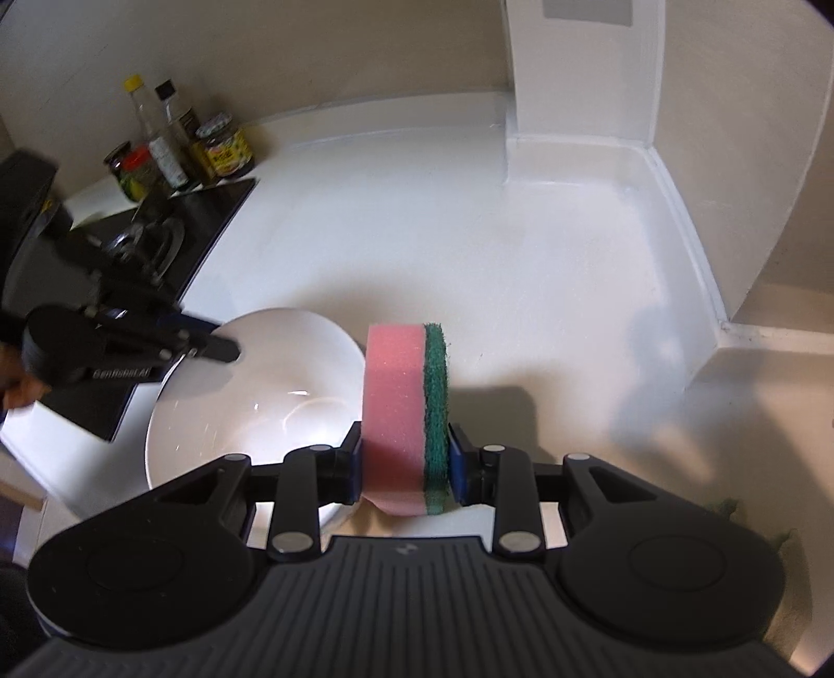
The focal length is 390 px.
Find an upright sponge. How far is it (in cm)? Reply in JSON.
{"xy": [404, 412], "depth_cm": 12.8}
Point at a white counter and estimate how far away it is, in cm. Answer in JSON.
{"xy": [417, 235], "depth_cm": 36.0}
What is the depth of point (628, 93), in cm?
26.4
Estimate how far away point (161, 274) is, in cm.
40.9
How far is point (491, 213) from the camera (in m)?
0.358
